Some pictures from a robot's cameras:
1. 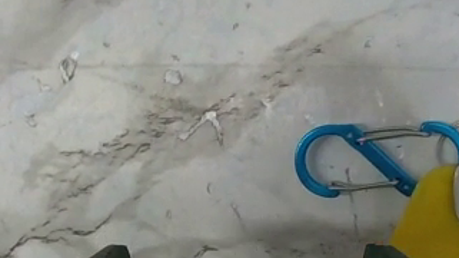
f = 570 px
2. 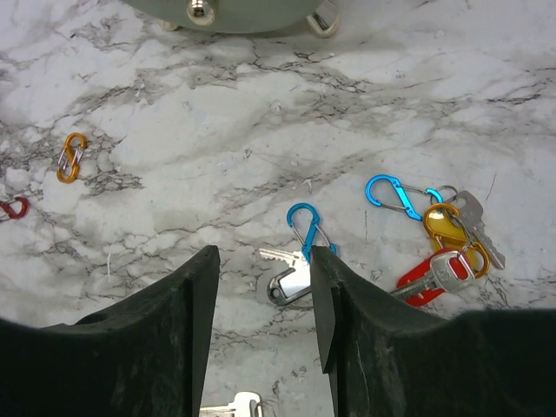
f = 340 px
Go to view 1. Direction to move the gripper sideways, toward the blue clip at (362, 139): right.
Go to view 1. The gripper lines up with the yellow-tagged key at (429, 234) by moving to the right.
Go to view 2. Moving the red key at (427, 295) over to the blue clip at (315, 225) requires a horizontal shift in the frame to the left.
